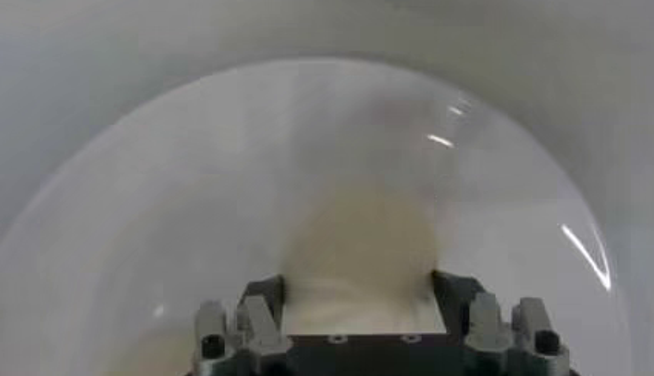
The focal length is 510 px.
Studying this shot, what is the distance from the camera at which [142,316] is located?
23.2cm

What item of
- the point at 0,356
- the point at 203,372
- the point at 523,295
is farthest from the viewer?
the point at 523,295

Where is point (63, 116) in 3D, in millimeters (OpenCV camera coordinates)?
(-117, -32, 225)

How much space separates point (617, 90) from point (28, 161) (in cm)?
29.9

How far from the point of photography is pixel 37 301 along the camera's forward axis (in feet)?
0.70

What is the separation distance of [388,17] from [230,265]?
14.2cm

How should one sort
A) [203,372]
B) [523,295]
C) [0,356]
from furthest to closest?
[523,295], [0,356], [203,372]

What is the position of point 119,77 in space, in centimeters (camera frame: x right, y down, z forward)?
(-9.4, -5.0, 22.8)

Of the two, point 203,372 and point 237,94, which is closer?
point 203,372

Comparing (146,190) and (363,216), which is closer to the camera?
(146,190)

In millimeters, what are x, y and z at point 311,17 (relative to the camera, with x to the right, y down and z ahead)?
(-7, -82, 241)

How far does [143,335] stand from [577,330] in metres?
0.21

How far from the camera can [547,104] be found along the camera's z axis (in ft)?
0.87

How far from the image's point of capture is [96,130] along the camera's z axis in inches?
8.98

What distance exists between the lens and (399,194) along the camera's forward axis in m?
0.24

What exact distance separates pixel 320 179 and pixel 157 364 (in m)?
0.11

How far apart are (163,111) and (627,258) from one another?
0.26m

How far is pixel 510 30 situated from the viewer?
26.0 cm

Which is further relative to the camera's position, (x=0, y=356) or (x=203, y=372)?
(x=0, y=356)

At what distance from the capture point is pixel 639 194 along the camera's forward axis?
0.922 feet

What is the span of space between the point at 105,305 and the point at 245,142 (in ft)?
0.31

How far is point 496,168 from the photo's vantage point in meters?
0.24

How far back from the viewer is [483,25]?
25.7cm
